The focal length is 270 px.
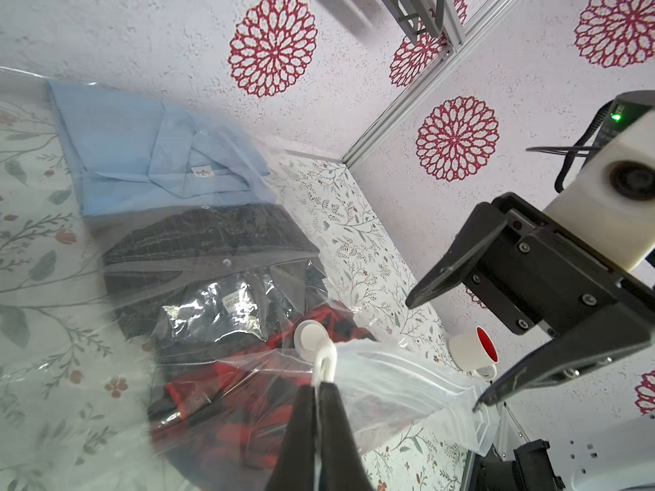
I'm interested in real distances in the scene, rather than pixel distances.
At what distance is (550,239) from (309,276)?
0.34 m

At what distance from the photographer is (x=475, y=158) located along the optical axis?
2.408 feet

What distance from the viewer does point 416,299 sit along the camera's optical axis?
0.19 metres

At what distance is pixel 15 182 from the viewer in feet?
0.86

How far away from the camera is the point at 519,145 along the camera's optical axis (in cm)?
67.5

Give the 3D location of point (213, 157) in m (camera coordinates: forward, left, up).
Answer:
(0.455, 0.191, 0.137)

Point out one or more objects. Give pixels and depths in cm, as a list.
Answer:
- blue shirt (128, 140): 36.7 cm
- dark shirt (206, 238): 36.6 cm

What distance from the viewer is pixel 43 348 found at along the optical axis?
0.717 feet

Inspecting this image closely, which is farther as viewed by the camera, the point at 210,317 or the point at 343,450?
the point at 210,317

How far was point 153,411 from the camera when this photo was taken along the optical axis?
0.24 meters

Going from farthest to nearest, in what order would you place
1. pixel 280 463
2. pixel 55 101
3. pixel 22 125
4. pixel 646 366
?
pixel 646 366, pixel 55 101, pixel 22 125, pixel 280 463

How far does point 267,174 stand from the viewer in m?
0.53

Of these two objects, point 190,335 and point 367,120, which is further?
point 367,120

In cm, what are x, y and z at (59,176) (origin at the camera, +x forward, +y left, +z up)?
(28.9, 28.7, 7.0)

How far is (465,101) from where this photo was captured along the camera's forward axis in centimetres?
72.7

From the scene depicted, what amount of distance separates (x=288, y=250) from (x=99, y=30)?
1.127ft

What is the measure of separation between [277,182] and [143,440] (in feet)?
1.37

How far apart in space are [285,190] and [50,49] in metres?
0.35
